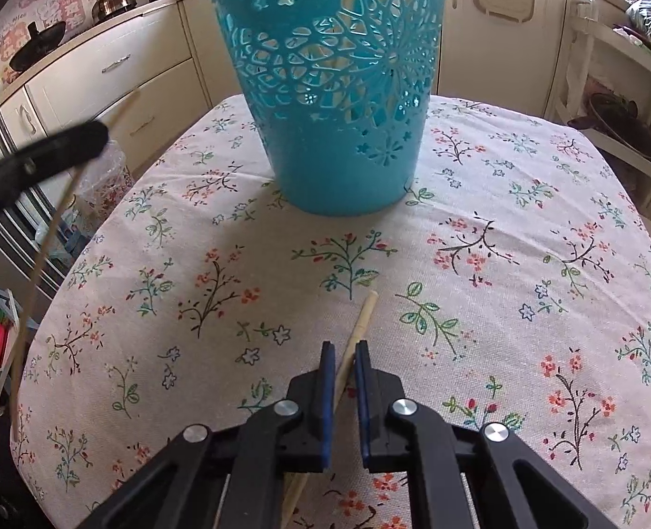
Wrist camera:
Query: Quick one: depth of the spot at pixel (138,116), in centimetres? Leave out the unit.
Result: 96.4
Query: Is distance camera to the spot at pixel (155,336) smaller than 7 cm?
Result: no
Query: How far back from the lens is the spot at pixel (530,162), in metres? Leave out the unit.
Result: 0.203
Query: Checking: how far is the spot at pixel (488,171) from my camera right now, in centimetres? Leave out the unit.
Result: 20.0
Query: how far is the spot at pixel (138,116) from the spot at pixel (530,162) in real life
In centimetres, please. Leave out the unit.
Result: 137.4
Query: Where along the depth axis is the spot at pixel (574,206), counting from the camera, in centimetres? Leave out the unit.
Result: 16.7
